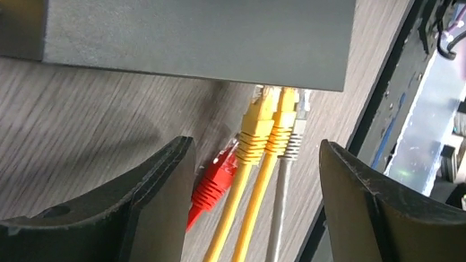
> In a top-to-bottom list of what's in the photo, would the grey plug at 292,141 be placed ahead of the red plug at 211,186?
Yes
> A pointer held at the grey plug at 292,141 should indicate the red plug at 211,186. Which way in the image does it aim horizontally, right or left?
Left
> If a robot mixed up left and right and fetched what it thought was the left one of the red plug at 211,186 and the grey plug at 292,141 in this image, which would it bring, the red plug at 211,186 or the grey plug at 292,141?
The grey plug
